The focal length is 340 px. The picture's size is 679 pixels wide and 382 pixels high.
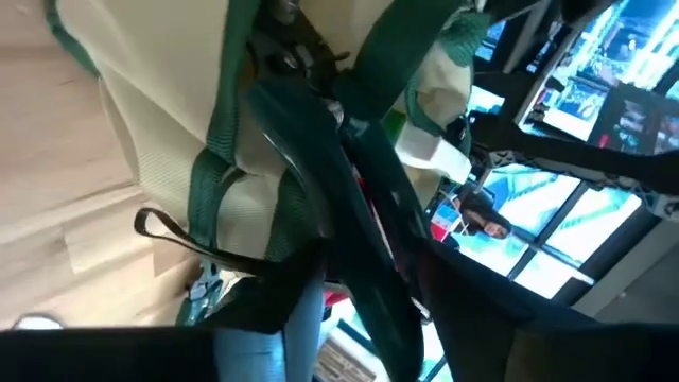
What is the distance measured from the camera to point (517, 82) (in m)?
0.893

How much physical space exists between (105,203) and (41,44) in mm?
93

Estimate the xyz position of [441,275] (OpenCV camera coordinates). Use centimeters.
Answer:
(2.4, 2.2, 8.8)

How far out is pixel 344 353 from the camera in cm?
498.0

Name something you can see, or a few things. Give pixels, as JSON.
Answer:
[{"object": "dark green strap", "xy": [395, 66]}]

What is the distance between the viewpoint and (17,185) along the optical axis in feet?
0.526

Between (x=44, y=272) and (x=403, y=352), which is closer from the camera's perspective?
(x=403, y=352)

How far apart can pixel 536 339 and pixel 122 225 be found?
0.795 feet

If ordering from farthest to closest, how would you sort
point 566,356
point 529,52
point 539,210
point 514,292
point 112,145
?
point 539,210 → point 529,52 → point 112,145 → point 514,292 → point 566,356

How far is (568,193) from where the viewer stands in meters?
3.115

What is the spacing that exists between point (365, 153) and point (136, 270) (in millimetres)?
228

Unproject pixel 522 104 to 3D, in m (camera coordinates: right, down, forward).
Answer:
(0.465, -0.228, 0.905)

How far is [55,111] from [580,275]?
388.7cm

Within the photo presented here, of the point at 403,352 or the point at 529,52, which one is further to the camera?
the point at 529,52

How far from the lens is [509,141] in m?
0.516

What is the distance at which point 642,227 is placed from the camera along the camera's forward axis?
282.6cm

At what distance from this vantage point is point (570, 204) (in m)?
3.118

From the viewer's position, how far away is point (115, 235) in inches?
8.67
